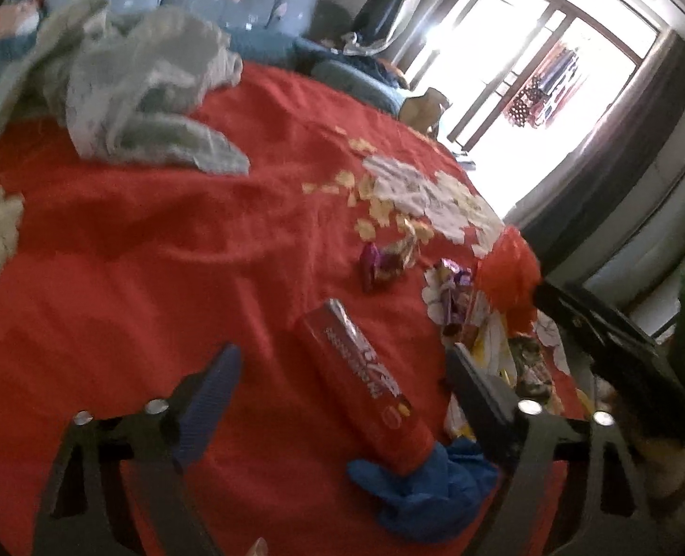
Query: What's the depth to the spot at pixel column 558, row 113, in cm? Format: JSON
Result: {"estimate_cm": 183.7}
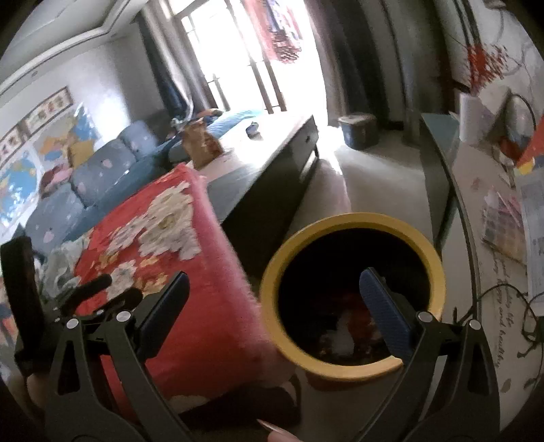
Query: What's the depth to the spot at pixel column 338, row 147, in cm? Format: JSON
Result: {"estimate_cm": 169.0}
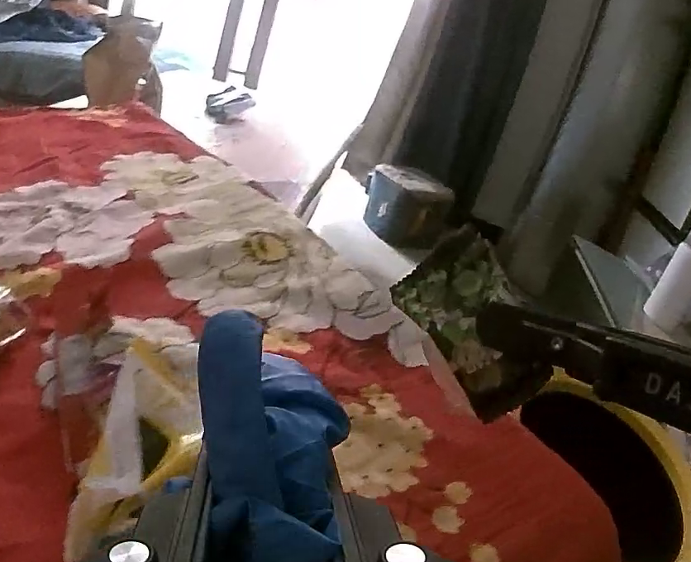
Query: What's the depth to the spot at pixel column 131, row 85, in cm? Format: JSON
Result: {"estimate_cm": 93.2}
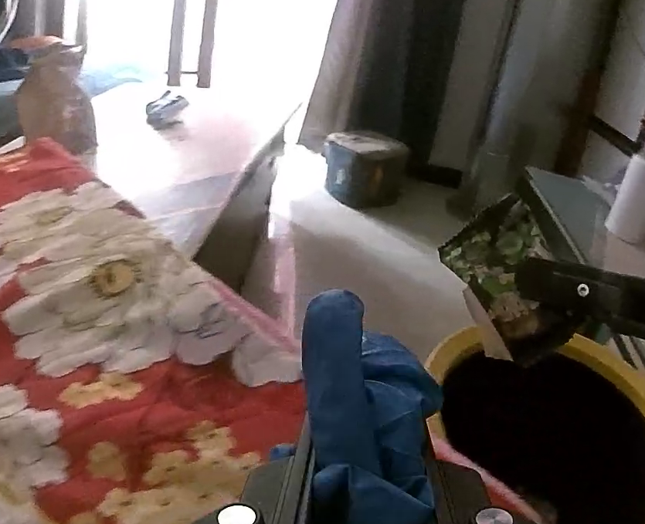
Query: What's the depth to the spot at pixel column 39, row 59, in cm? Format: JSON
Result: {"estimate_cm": 80.6}
